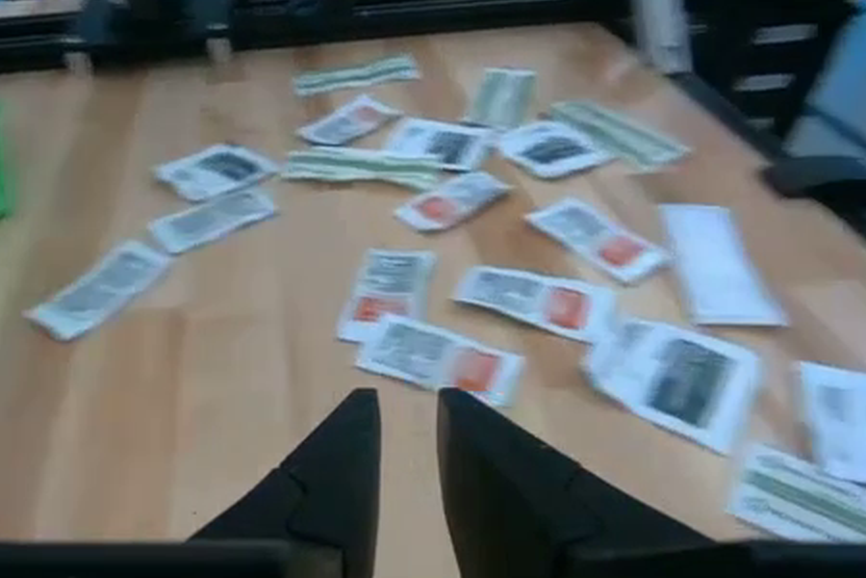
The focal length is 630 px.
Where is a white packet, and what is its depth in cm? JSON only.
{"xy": [412, 351], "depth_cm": 25.3}
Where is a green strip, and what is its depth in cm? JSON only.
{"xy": [843, 515], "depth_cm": 19.4}
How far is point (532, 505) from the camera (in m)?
0.065
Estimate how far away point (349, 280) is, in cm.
28.8
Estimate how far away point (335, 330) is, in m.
0.264
